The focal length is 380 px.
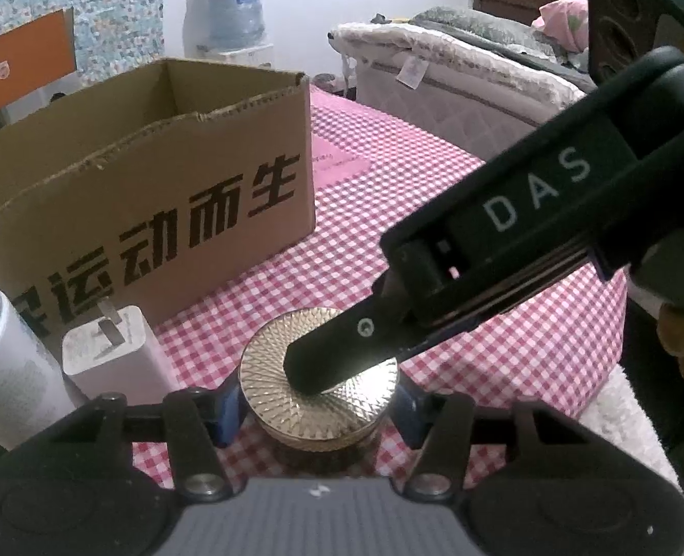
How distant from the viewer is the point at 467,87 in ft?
1.88

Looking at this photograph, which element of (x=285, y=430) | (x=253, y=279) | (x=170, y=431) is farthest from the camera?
(x=253, y=279)

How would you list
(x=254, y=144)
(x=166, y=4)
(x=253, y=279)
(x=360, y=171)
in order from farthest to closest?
(x=166, y=4) → (x=360, y=171) → (x=253, y=279) → (x=254, y=144)

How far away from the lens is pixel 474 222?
0.07m

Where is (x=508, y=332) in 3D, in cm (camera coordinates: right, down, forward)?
(9.8, 3.2, 20.7)

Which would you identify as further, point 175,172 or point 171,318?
point 171,318

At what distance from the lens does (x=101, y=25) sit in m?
1.17

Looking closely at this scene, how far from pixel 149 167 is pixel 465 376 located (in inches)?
7.36

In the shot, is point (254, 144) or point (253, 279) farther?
point (253, 279)

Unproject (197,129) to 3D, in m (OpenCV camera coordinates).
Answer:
(-0.067, -0.070, 0.161)

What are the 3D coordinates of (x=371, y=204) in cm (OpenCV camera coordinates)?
(2.4, -5.8, 30.1)

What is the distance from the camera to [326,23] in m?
1.82

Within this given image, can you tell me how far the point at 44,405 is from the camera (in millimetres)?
115

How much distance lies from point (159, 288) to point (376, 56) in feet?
2.26

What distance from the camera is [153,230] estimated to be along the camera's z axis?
0.17 m

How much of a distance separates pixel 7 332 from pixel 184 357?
10.6 centimetres

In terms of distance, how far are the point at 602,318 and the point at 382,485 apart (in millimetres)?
228

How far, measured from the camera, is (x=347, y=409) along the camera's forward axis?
0.12 m

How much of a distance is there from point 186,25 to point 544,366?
1957mm

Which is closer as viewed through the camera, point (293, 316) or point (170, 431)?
point (170, 431)

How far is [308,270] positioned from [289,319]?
0.10 metres

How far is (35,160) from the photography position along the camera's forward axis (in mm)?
258

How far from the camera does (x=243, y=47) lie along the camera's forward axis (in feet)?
4.86
